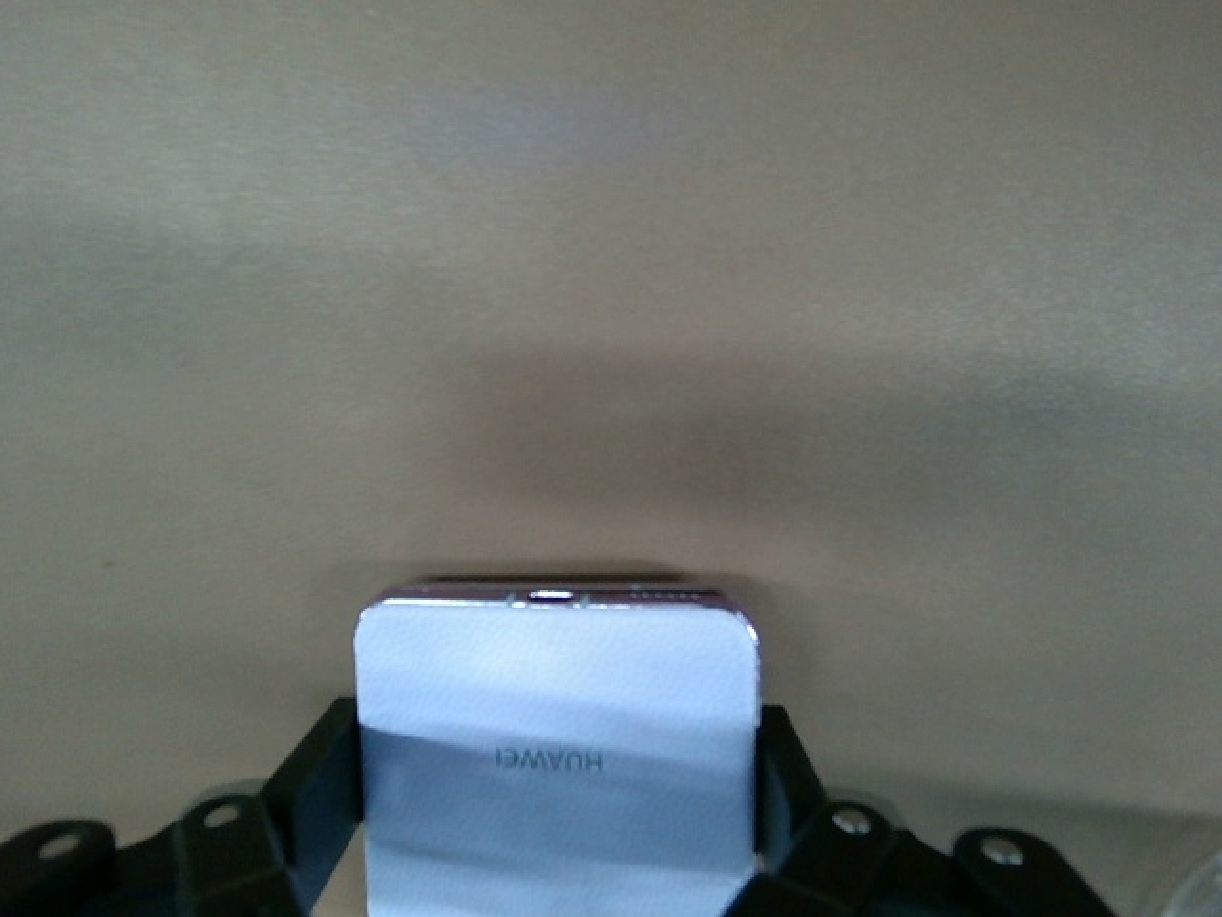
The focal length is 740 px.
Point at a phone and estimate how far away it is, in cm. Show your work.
Position in the image: (558, 730)
Edges: (363, 748), (753, 748)
Apparent span = 753 - 363 = 390 px
Physical span ≈ 7.3 cm
Depth = focal length × physical span / apparent span = 740 × 7.3 / 390 = 13.9 cm
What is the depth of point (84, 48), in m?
0.136
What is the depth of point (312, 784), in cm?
12.3
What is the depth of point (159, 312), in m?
0.145
